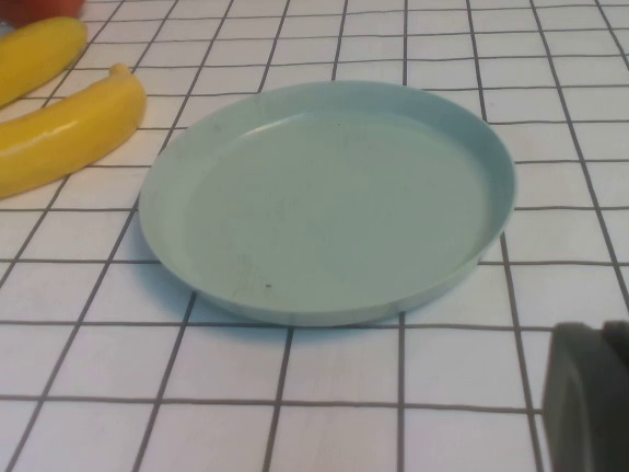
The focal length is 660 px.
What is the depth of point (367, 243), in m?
0.34
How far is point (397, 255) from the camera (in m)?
0.34
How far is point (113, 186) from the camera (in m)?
0.40
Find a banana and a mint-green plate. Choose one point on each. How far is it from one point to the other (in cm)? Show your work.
Banana: at (51, 142), depth: about 38.7 cm
Mint-green plate: at (317, 204), depth: about 36.8 cm
Gap across the image: about 15.8 cm
Depth gap = 38.7 - 36.8 = 1.9 cm
Straight-line distance = sqrt(gap across the image^2 + depth gap^2) = sqrt(15.8^2 + 1.9^2) = 15.9 cm
